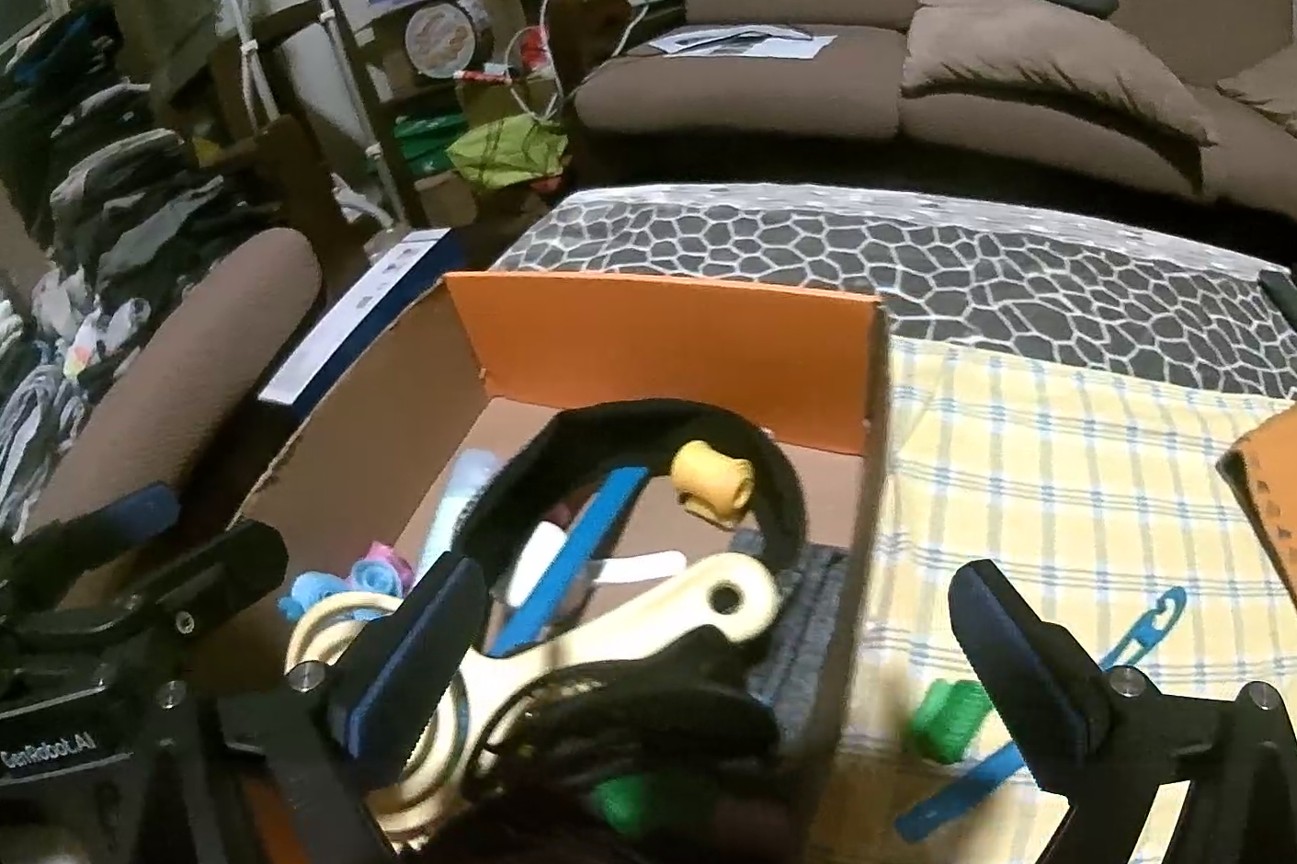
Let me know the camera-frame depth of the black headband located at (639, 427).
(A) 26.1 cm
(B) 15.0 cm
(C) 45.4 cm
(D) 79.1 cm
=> (A)
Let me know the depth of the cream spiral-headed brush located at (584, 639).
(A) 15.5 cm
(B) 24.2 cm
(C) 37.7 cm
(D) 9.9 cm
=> (A)
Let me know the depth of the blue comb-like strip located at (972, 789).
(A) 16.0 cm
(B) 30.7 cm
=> (A)
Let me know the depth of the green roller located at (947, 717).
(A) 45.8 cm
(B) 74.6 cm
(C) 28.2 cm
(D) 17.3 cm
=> (D)
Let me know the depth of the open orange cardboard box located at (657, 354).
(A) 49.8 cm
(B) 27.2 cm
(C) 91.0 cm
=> (B)
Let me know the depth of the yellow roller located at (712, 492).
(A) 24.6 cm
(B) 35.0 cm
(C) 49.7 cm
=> (A)
